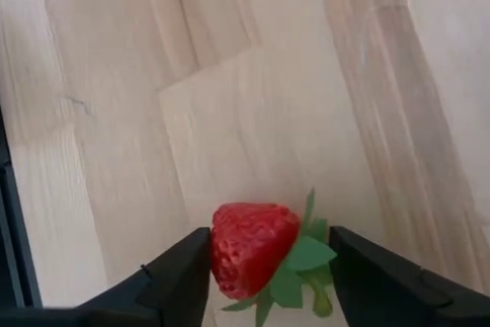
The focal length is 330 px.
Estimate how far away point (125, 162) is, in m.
0.139
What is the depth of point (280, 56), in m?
0.115
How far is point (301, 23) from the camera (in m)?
0.112
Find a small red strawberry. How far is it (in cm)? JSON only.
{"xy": [254, 232], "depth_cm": 9.2}
